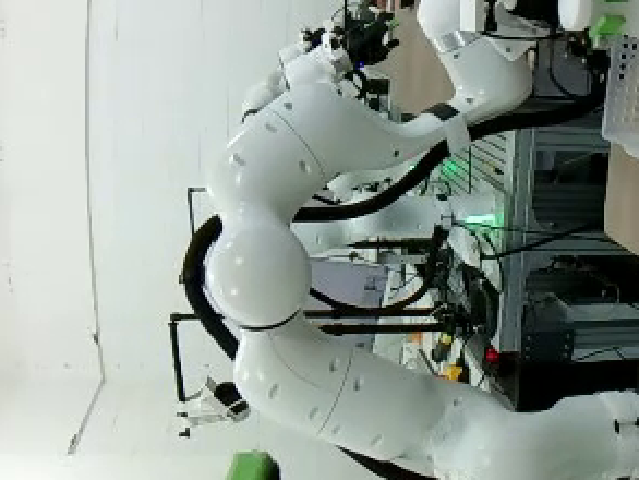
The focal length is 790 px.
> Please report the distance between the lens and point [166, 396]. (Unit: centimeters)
approximately 500.3 cm
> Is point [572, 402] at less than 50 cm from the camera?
no
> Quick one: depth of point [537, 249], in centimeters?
approximately 189.5 cm
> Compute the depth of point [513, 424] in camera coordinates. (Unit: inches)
approximately 31.8 in
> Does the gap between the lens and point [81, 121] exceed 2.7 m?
yes
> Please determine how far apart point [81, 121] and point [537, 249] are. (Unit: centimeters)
approximately 359.8 cm
